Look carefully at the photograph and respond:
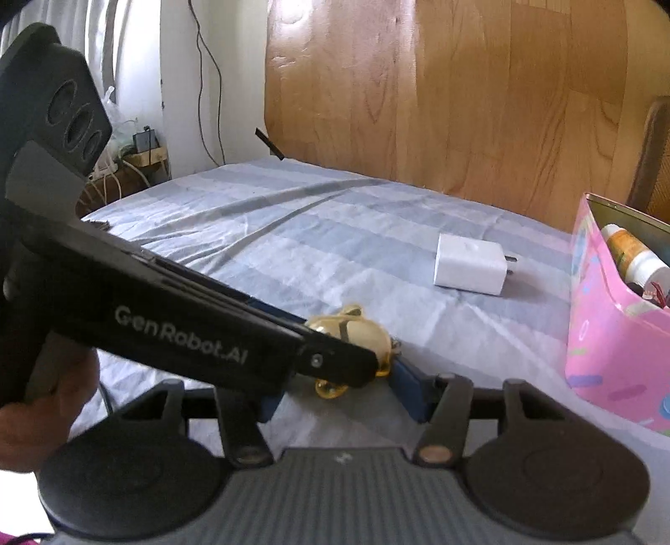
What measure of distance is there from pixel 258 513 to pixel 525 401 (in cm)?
7.6

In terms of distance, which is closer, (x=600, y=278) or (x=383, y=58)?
(x=600, y=278)

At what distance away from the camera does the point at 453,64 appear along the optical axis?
339mm

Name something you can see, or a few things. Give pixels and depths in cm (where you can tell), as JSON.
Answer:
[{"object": "small yellow-and-cream figurine", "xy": [360, 331], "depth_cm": 13.3}, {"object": "white charger", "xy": [471, 264], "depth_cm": 20.9}, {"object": "white-capped bottle", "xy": [637, 256]}, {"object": "open pink tin", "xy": [607, 336], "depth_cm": 11.3}, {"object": "wooden headboard", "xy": [461, 105], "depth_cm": 37.2}]

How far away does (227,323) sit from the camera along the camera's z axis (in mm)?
64

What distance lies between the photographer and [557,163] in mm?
340

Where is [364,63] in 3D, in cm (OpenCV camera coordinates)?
(3.5, -37.0, 41.0)

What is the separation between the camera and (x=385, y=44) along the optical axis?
373 mm

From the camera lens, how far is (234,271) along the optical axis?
0.241 metres

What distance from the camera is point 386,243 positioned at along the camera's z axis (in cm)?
28.4

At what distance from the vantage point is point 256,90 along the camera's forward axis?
567 mm

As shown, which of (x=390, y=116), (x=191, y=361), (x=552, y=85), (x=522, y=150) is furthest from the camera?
(x=390, y=116)

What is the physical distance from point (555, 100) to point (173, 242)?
51.2 centimetres

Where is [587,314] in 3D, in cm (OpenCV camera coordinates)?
(14.6, 1.5, 14.3)

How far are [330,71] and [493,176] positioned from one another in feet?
1.090

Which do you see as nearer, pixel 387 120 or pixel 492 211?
pixel 492 211

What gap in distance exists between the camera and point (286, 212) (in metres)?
0.353

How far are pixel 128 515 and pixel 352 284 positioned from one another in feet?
0.664
